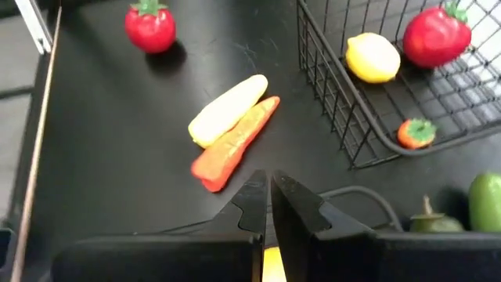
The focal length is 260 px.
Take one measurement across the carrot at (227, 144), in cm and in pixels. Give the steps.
Actual span: about 11.2 cm
Edge pixels: (202, 183), (254, 105)
Span in the image = sqrt((254 - 202)^2 + (183 - 105)^2) = 94 px
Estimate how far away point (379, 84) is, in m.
0.334
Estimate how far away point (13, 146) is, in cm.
34.3
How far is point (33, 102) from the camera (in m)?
0.374
